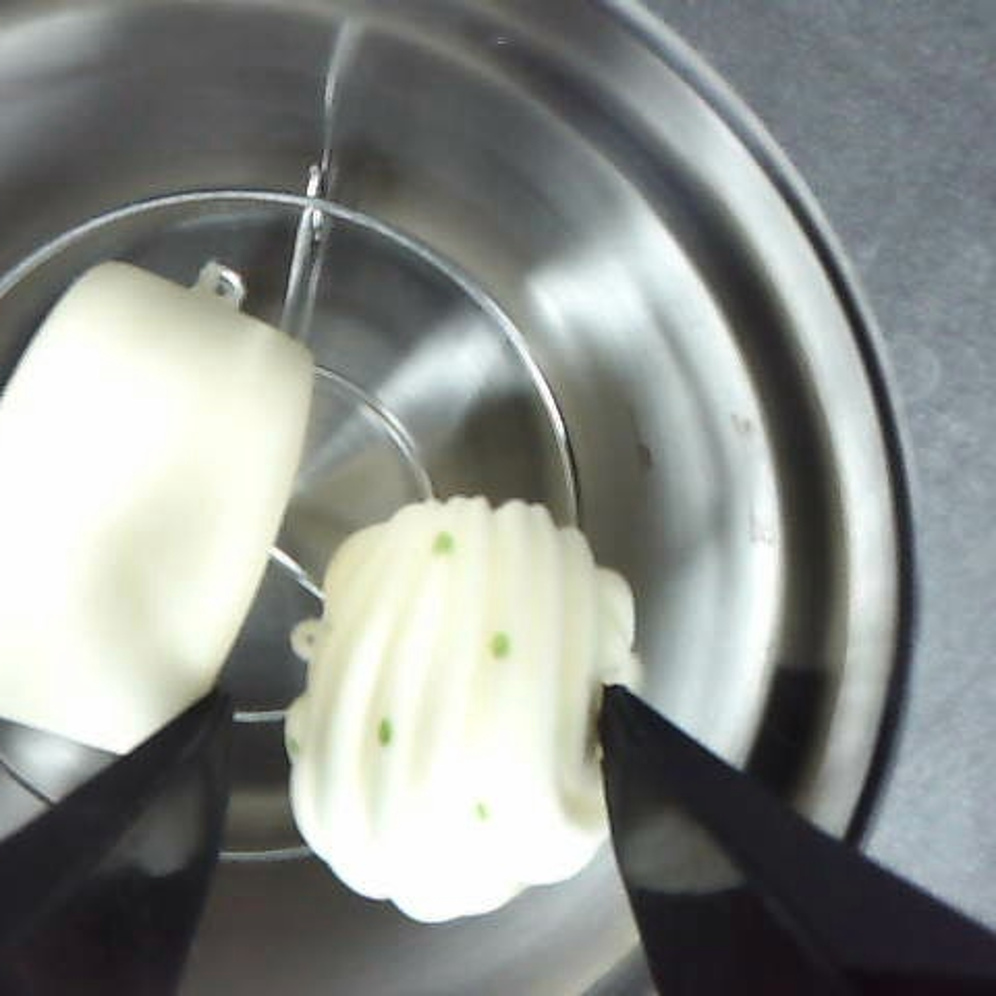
Closer to the jaws, the smooth cream-white bun located at <119, 509> or is it the ridged bun located at <418, 716>?
=> ridged bun
